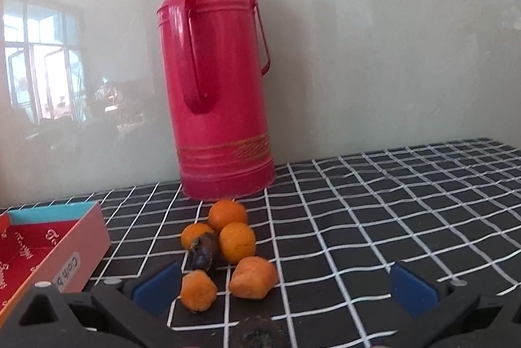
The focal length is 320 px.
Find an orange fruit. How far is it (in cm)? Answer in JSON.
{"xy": [238, 238], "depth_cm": 27.7}
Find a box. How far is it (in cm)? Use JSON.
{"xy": [65, 253], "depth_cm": 23.5}
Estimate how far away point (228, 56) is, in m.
0.39
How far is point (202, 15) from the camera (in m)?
0.35
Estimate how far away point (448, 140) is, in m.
0.62
